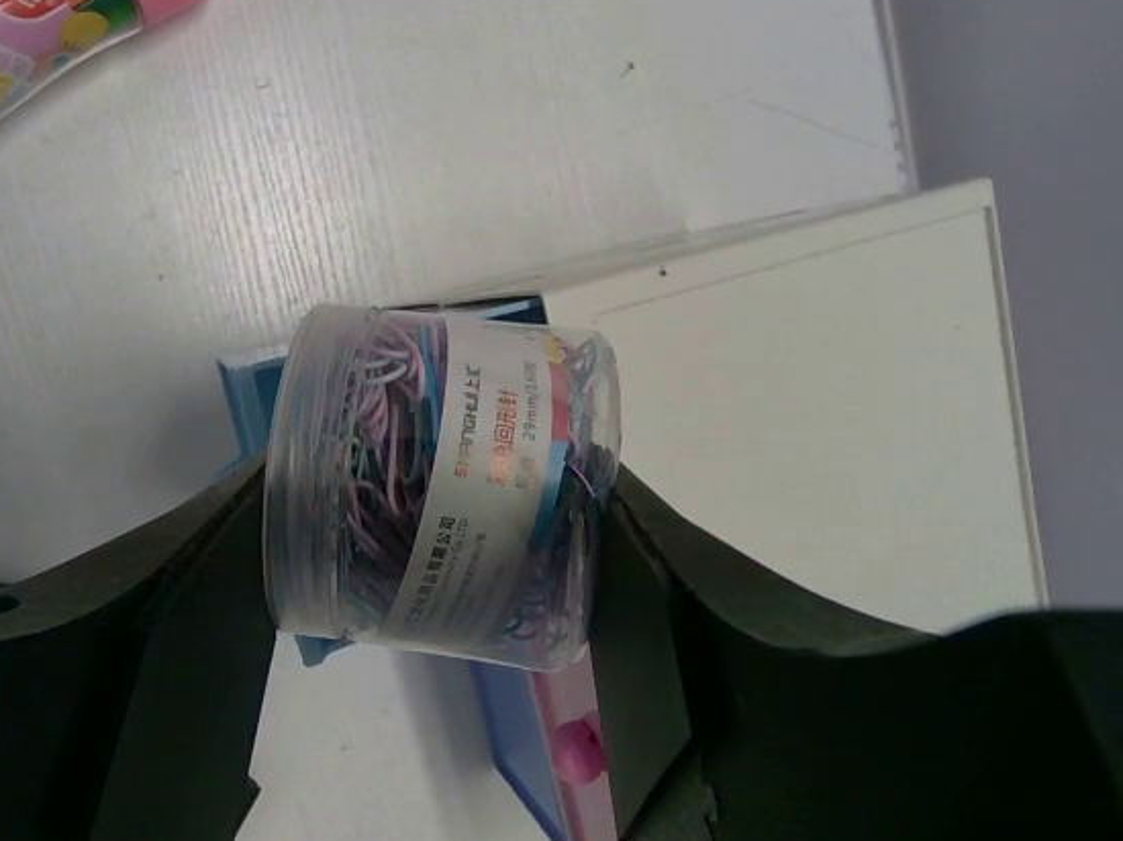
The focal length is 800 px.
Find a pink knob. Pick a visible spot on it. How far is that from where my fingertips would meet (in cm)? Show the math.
Where the fingertips would meet: at (436, 464), depth ≈ 14.9 cm
Pink knob: at (576, 741), depth ≈ 26.2 cm
Forward = object depth - fingertip depth = 26.2 - 14.9 = 11.3 cm
Right of the fingertips ≈ 4.1 cm
Down from the fingertips ≈ 10.4 cm
Total distance = √(forward² + right² + down²) = √(11.3² + 4.1² + 10.4²) = 15.9 cm
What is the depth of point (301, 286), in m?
0.339
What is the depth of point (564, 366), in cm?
13.2
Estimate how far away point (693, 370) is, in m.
0.221
